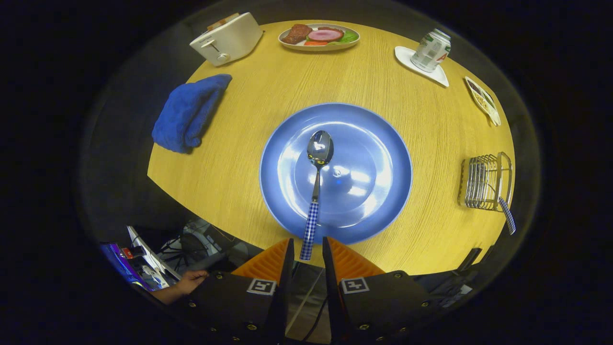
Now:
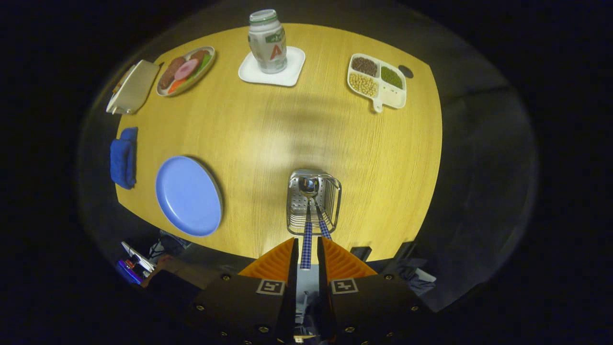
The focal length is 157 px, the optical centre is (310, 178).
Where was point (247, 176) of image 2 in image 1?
[429, 157]
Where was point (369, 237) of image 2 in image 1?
[484, 239]
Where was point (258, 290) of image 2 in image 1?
on the gripper
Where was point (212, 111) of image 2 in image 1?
[379, 79]
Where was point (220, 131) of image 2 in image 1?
[395, 100]
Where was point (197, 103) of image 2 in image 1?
[353, 66]
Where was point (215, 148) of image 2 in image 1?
[391, 117]
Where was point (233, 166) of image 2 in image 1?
[414, 142]
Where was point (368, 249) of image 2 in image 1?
[480, 251]
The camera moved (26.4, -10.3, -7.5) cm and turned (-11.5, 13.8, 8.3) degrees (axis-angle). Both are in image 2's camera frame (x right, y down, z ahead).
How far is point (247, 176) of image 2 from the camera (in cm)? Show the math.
Match in image 1: (429, 157)
Lens distortion: too large to triangulate
Estimated depth: about 30.6 cm
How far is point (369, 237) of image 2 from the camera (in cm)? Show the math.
Match in image 1: (484, 239)
Lens distortion: too large to triangulate
Estimated depth: about 36.4 cm
